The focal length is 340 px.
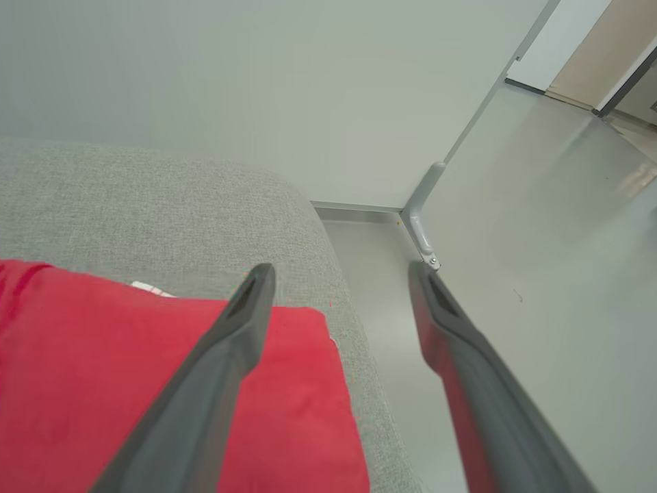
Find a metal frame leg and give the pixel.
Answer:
[417, 229]

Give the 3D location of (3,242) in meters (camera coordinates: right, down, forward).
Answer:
(-0.219, -0.003, 0.222)

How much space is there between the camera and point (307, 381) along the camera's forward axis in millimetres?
191

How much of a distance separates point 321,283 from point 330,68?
0.456 m

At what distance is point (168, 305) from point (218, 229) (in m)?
0.135

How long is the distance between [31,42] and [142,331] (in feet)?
1.795

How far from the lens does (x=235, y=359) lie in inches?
3.16

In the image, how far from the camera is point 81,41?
0.473m

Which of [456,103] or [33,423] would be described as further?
[456,103]

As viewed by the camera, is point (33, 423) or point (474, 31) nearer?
point (33, 423)

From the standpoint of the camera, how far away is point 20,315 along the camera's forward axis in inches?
5.91

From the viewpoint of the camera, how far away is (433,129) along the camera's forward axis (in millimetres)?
773

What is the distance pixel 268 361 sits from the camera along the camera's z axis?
18.8cm

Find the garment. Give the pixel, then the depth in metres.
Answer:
(77, 383), 0.142 metres

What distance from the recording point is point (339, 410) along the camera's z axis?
188mm

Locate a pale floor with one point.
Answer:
(576,287)

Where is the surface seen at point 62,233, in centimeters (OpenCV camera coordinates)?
(-19.3, -1.0, 24.4)

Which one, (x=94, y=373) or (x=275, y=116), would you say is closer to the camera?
(x=94, y=373)

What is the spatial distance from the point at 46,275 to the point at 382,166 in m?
0.731

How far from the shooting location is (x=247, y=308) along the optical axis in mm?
90
